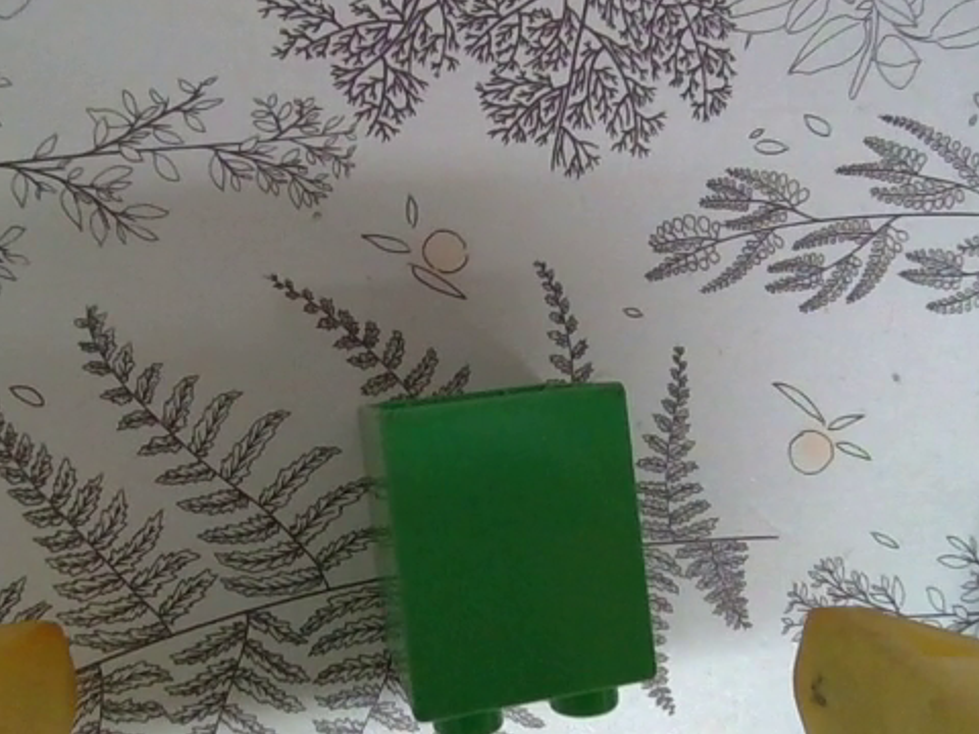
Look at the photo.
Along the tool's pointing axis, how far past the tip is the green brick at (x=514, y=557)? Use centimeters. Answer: 0.8 centimeters
